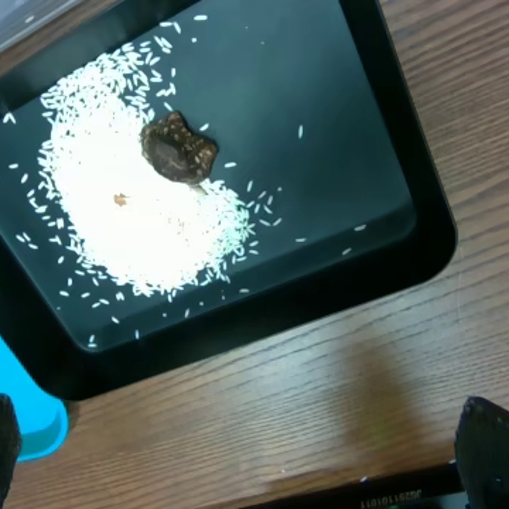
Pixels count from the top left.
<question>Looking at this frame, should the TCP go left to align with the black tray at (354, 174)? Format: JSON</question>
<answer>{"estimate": false}</answer>
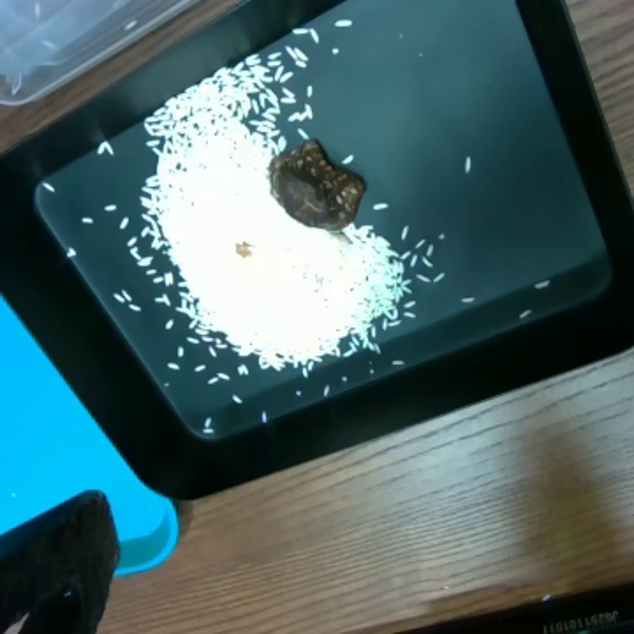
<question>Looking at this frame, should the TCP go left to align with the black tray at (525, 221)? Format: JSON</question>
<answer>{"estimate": false}</answer>
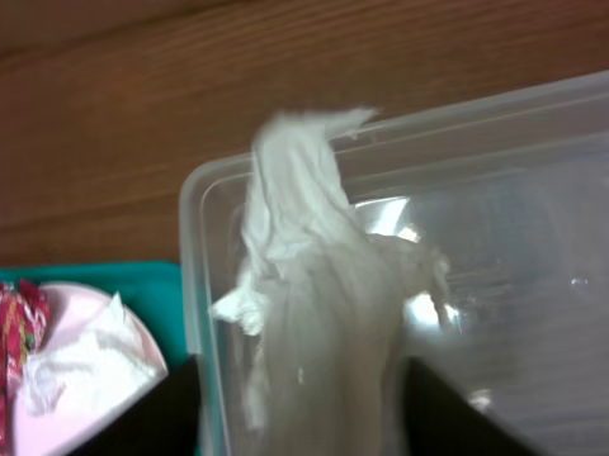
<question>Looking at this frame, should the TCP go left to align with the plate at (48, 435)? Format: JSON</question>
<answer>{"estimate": true}</answer>
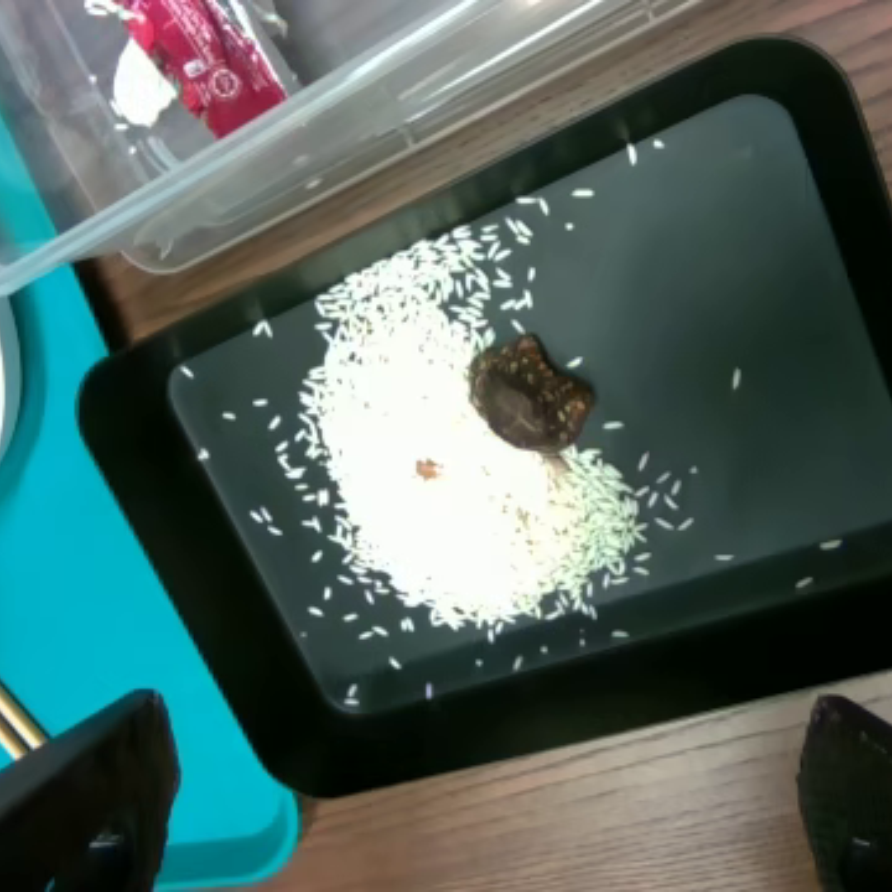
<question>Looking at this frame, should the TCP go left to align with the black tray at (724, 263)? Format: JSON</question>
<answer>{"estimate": false}</answer>
